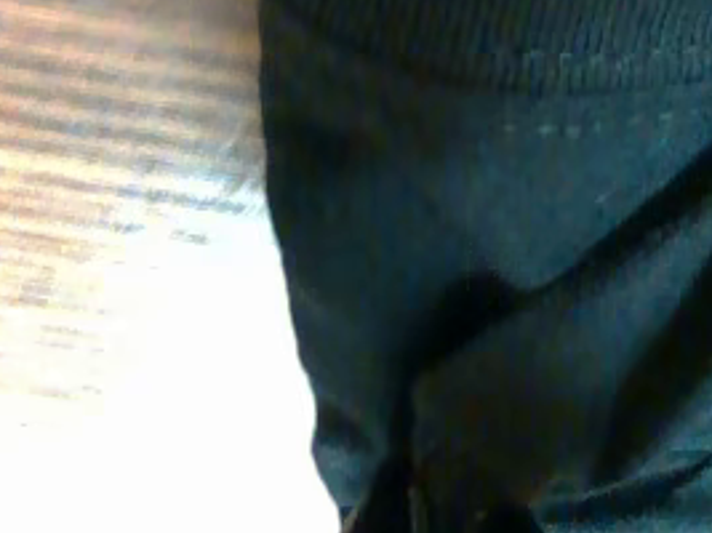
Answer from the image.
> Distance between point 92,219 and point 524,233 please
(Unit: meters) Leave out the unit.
0.052
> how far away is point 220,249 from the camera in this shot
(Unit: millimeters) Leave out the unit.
105
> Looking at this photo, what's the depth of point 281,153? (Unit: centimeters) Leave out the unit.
10.0
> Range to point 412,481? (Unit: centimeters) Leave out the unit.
8.7
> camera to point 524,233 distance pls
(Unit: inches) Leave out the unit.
4.2
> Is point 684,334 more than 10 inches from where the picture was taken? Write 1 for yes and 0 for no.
0
